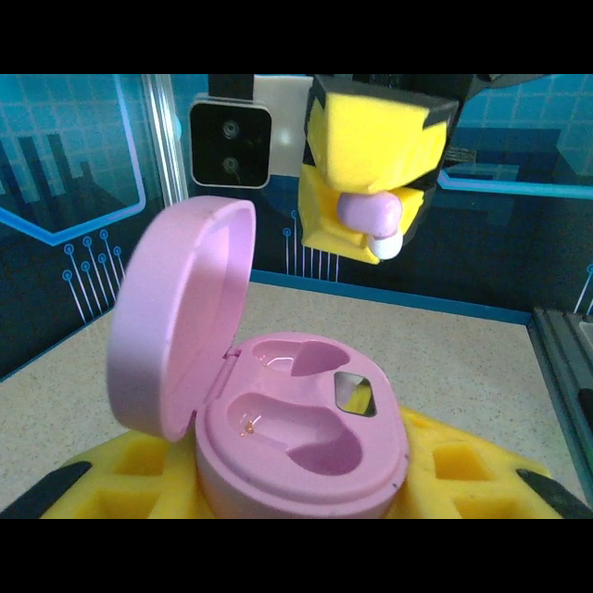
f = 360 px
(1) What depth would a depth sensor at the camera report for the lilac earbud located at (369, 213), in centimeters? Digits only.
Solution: 11.1
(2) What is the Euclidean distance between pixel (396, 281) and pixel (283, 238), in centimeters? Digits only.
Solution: 24.6
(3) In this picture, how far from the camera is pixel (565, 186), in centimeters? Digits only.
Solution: 54.0
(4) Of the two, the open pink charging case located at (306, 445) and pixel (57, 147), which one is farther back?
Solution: pixel (57, 147)
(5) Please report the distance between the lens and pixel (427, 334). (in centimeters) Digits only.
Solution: 57.6
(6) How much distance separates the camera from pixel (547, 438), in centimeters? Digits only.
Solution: 39.8
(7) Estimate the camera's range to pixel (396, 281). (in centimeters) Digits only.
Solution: 71.0
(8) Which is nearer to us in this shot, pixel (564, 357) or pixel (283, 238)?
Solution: pixel (564, 357)
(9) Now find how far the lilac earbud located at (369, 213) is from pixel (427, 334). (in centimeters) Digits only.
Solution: 50.9
